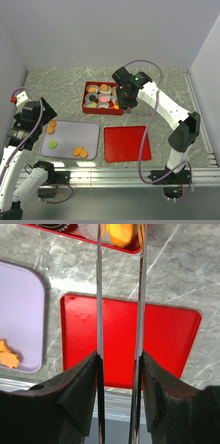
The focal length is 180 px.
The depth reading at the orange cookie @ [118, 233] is 228 mm.
